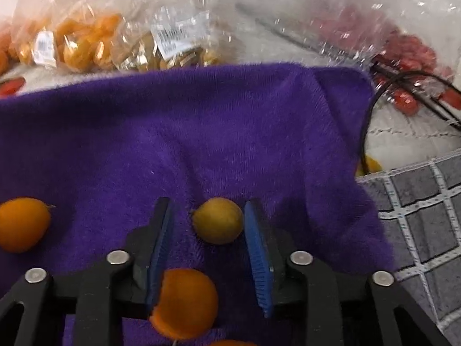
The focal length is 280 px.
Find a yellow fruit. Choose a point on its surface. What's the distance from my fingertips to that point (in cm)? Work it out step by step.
Where the fingertips would meet: pixel (212, 211), depth ~ 12.9 cm
Yellow fruit: pixel (217, 219), depth ~ 12.5 cm
Forward = object depth - fingertip depth = 12.5 - 12.9 = -0.4 cm
Right of the fingertips ~ 0.2 cm
Down from the fingertips ~ 0.2 cm
Straight-line distance = sqrt(forward**2 + right**2 + down**2) = sqrt((-0.4)**2 + 0.2**2 + 0.2**2) = 0.5 cm
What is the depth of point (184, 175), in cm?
16.4
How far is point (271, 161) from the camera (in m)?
0.161
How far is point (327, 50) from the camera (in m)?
0.193
